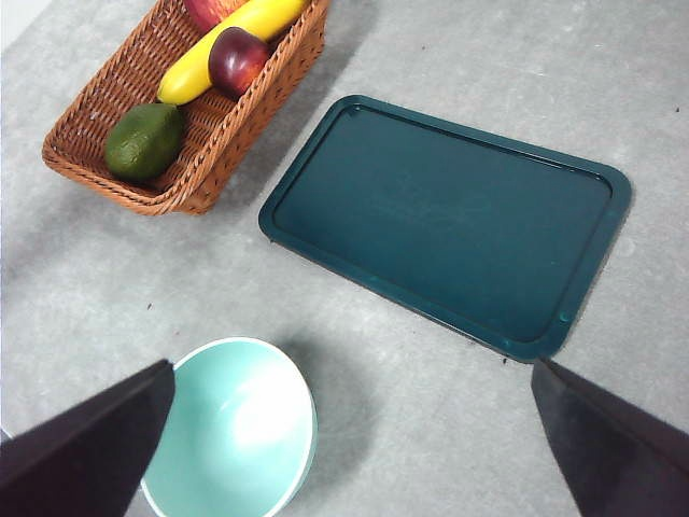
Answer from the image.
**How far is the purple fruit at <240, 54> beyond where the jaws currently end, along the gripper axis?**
about 37.5 cm

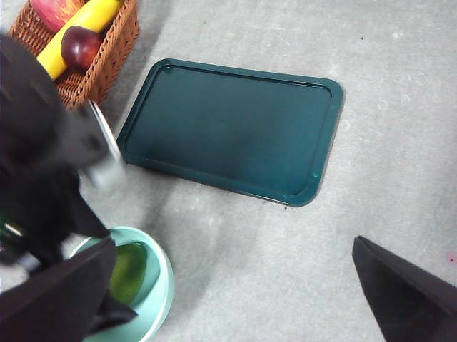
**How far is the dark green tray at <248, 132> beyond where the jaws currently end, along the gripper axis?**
about 28.3 cm

